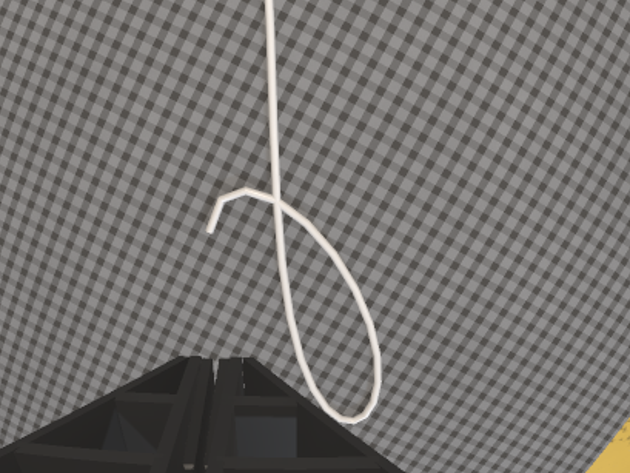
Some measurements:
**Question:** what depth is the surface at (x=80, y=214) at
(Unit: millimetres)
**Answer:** Looks like 294 mm.

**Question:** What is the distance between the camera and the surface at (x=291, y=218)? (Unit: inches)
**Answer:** 11.6 in from the camera.

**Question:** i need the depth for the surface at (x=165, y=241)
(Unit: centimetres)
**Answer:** Somewhere near 29.8 cm.

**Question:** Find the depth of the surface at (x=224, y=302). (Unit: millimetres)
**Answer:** Somewhere near 307 mm.

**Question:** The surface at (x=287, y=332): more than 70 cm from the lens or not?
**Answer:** no

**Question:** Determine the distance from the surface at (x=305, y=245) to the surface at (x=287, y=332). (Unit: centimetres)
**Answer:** I'd say 4.8 cm.

